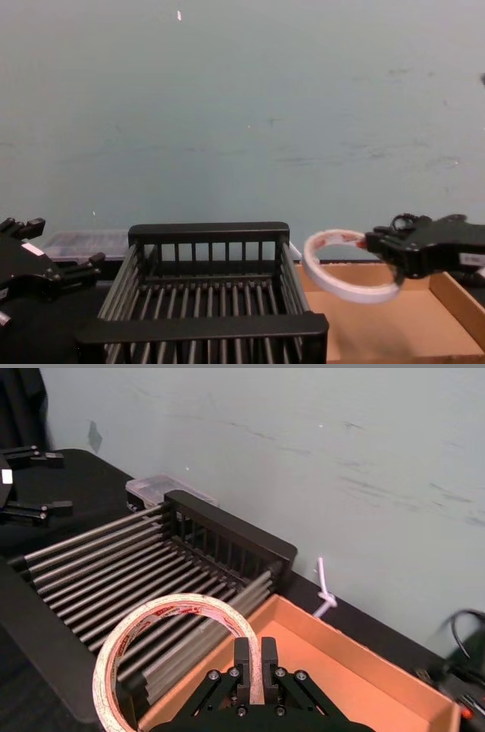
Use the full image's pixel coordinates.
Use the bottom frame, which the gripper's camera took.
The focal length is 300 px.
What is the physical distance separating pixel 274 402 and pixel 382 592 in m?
0.282

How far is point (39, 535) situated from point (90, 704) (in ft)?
1.232

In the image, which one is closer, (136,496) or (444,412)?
(444,412)

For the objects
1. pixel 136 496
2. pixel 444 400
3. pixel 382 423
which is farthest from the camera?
pixel 136 496

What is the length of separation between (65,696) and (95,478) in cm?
56.7

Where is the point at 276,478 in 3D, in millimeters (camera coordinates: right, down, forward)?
(45, -108, 424)

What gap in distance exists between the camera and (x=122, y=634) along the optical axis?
179 millimetres

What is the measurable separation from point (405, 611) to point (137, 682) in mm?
325

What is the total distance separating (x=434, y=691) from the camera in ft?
0.896

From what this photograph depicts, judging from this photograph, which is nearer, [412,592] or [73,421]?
[412,592]

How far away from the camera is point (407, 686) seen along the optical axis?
0.288 meters

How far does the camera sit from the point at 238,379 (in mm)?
403

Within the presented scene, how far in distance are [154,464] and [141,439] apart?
0.193ft

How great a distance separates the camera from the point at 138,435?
0.611 metres

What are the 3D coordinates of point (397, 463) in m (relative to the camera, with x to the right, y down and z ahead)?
(0.163, -0.096, 0.315)

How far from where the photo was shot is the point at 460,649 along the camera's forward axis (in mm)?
329

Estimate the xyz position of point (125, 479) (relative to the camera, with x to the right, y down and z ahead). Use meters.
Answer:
(-0.264, -0.166, 0.659)

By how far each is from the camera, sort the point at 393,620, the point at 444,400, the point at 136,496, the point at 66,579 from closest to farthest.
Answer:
the point at 444,400, the point at 66,579, the point at 393,620, the point at 136,496

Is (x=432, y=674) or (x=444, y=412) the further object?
(x=432, y=674)

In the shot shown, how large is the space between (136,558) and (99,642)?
144 millimetres

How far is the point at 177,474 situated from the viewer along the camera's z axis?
57.5 centimetres

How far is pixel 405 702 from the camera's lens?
0.973 feet

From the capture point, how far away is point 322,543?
415mm
